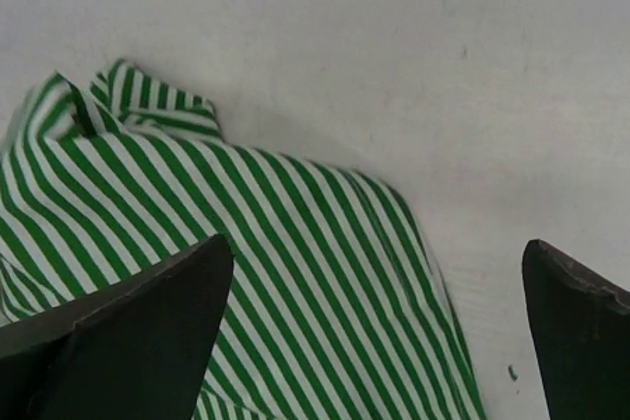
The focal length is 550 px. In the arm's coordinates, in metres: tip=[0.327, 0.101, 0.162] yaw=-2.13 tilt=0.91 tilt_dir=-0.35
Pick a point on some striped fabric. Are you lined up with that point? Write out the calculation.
Striped fabric: pixel (340, 373)
Spot straight below the gripper: (455, 224)
Offset right in the picture ≈ -0.061 m
Offset up in the picture ≈ -0.083 m
Picture right, in the arm's axes = (cos(yaw), sin(yaw)) = (cos(-2.13), sin(-2.13)) = (-0.531, -0.848)
Picture up, in the arm's axes = (-sin(yaw), cos(yaw)) = (0.848, -0.531)
Move = offset right × picture right + offset up × picture up = -0.061 × (-0.531, -0.848) + (-0.083) × (0.848, -0.531) = (-0.038, 0.096) m
Target = tip + move = (0.327, 0.101) + (-0.038, 0.096) = (0.289, 0.197) m
Distance to move = √((-0.038)² + 0.096²) = 0.103 m
Lined up (within 0.02 m)? 0.103 ≥ 0.02, so no
